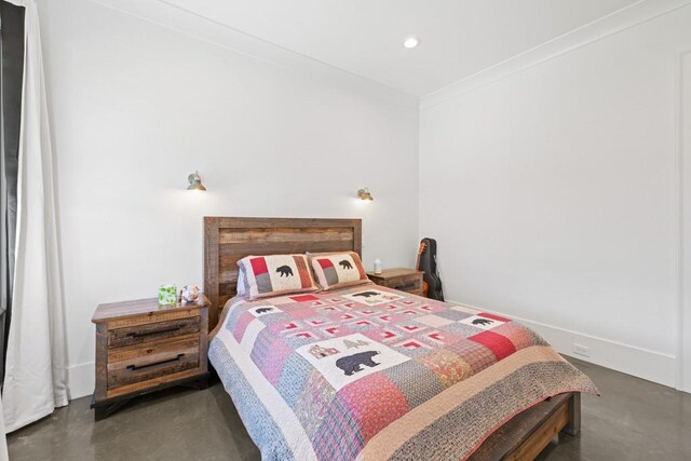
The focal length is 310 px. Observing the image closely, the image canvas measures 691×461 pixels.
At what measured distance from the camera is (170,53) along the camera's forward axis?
8.39 feet

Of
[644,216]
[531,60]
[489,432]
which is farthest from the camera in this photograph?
[531,60]

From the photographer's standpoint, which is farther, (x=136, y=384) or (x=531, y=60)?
(x=531, y=60)

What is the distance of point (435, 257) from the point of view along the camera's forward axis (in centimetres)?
411

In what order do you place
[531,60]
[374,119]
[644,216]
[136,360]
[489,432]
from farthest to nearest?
1. [374,119]
2. [531,60]
3. [644,216]
4. [136,360]
5. [489,432]

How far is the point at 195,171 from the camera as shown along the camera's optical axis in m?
2.64

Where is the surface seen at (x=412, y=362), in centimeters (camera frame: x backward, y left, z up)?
(-139, -30, -59)

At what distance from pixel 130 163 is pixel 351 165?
2145 millimetres

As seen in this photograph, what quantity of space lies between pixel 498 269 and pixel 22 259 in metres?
4.01

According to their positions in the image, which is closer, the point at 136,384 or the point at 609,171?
the point at 136,384

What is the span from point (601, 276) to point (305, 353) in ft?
8.90

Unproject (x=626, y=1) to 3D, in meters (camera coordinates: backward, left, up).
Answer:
(-2.36, -2.12, 1.73)

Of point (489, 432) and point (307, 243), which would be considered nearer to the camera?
point (489, 432)

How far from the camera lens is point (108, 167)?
7.60 ft

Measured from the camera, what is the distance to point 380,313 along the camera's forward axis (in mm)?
2139

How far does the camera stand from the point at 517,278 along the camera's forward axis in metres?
3.30

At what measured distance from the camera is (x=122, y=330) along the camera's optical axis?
2.03 metres

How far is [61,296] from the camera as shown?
214 centimetres

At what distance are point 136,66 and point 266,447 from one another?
2.77 metres

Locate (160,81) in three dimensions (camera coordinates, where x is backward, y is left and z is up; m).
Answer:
(-2.51, 1.48, 1.19)

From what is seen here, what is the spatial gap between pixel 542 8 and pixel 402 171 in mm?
2104

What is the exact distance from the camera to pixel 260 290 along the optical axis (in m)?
2.52

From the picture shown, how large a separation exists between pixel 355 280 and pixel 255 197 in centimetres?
124
